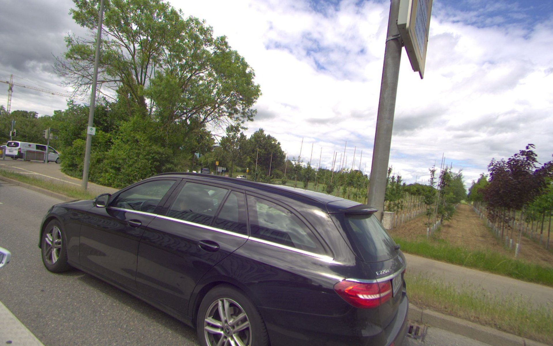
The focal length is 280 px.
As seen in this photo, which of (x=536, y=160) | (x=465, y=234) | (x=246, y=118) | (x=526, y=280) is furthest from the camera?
(x=246, y=118)

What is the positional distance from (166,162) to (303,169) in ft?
29.0

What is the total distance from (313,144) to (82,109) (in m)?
18.3

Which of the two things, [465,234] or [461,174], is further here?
[461,174]

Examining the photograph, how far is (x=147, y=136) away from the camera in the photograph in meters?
18.4

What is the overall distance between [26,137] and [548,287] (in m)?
64.9

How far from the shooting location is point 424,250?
10508 mm

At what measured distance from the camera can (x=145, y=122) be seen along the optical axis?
18.9m

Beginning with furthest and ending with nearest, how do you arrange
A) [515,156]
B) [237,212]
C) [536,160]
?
1. [515,156]
2. [536,160]
3. [237,212]

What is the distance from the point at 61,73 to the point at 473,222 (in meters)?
38.9

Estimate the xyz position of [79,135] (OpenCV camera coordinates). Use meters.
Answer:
(-15.28, -3.32, 21.91)

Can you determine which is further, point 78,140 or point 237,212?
point 78,140

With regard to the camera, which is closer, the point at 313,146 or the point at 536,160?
the point at 536,160

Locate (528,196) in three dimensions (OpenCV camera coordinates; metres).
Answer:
(10.87, 0.66, 12.30)

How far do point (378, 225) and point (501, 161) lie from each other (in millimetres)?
19907

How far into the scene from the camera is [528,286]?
8231 millimetres

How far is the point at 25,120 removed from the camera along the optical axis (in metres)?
47.9

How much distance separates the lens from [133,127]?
63.2ft

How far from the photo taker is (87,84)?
1567cm

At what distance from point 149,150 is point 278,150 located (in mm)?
52090

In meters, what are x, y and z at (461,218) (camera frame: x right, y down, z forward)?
(22.63, 4.51, 35.04)

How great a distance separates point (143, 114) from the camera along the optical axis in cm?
1959

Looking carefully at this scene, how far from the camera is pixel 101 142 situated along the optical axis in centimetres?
1880
